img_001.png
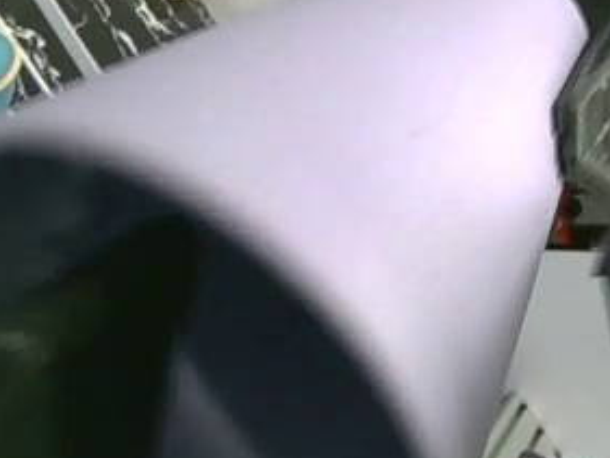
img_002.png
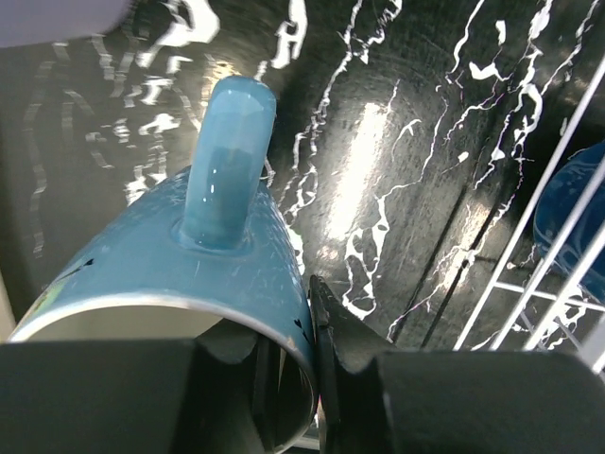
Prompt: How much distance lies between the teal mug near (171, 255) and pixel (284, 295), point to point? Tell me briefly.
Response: Just about 2.9 cm.

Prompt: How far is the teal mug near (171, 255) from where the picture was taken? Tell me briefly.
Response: 8.7 cm from the camera.

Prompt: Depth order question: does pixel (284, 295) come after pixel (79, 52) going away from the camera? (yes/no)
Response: No.

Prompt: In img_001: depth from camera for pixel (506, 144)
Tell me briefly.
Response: 13.6 cm, roughly.

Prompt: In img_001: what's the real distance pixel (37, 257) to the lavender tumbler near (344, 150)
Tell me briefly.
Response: The distance is about 5.0 cm.

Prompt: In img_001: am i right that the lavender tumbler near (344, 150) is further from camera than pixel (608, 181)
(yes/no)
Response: No.

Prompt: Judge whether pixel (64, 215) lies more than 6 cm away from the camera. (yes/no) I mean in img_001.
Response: Yes.

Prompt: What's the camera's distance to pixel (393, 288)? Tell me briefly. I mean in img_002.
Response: 26.4 cm from the camera.

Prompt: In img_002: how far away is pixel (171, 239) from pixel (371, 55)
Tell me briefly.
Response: approx 16.1 cm

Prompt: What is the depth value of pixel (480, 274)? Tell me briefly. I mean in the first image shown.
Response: Looks like 11.6 cm.

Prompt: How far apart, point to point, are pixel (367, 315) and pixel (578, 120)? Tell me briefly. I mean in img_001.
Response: Somewhere around 7.9 cm.

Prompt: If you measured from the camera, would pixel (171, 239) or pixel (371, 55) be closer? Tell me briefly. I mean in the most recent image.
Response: Pixel (171, 239) is closer to the camera.

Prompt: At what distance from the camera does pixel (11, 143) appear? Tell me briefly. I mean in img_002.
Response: About 22.1 cm.

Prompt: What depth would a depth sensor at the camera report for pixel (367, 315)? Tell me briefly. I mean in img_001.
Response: 9.4 cm from the camera.

